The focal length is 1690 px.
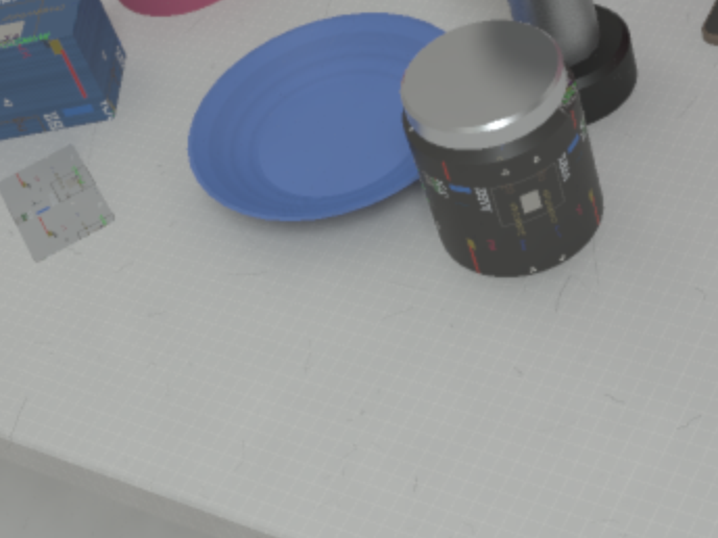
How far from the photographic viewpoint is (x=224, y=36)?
1.089 m

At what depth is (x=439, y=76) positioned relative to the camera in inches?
32.97

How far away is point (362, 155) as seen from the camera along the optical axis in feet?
3.189

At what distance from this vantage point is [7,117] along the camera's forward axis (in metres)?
1.062

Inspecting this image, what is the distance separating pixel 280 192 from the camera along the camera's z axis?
0.966m

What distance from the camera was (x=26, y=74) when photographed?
1.034m

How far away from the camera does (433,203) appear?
86.8 centimetres

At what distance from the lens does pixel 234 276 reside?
93.9cm
